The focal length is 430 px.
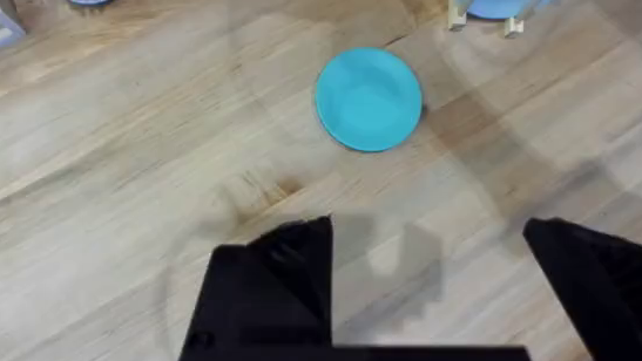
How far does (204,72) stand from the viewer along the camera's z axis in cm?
45.5

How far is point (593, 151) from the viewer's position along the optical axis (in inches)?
18.99

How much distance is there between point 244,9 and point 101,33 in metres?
0.148

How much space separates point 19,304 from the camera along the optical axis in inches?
15.76

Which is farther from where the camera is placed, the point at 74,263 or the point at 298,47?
the point at 298,47

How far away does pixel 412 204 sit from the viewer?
0.452m

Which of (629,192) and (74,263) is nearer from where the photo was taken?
(74,263)

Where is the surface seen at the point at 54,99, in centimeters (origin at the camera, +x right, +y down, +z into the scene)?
(-26.5, -8.1, 43.6)

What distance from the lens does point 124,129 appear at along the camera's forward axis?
0.437 metres

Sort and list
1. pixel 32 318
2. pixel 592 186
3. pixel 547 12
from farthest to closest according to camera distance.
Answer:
pixel 547 12
pixel 592 186
pixel 32 318

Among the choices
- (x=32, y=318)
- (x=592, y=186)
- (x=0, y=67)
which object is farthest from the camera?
(x=592, y=186)

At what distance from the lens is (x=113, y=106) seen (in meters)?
0.440

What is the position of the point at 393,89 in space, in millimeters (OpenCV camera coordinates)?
(79, -98, 465)

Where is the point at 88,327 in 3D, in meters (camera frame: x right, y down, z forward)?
(-0.218, 0.138, 0.402)

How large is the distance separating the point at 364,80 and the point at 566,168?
24.8cm

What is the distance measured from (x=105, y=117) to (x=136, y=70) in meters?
0.058

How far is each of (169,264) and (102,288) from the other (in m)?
0.065

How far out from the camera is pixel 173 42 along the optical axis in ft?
1.500

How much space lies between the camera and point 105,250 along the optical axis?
0.415 meters

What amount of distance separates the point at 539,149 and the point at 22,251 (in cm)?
54.1

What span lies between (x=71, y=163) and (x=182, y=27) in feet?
0.586

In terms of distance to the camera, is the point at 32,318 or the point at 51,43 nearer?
the point at 32,318

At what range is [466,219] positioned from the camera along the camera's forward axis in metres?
0.454
